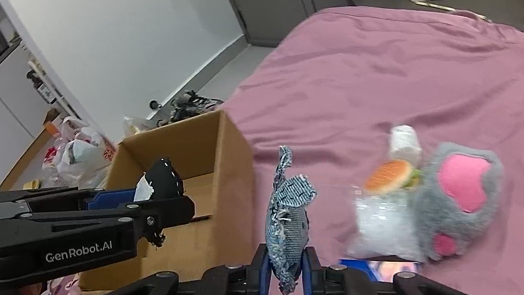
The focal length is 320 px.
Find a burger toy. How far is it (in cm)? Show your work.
Location: (390, 172)
Opposite edges: (363, 187), (414, 167)
Span in pixels = √((414 - 363)² + (187 - 167)²) = 55 px
Actual span ≈ 5.3 cm
Distance from the camera = focal length × actual span / span in pixels = 320 × 5.3 / 55 = 30.8 cm
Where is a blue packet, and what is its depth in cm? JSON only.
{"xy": [379, 266], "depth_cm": 25.5}
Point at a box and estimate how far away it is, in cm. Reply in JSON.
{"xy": [181, 160], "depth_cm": 39.7}
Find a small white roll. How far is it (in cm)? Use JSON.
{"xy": [403, 140], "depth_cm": 31.6}
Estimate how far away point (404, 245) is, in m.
0.251
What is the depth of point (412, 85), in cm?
40.1
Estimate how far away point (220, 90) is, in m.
1.471
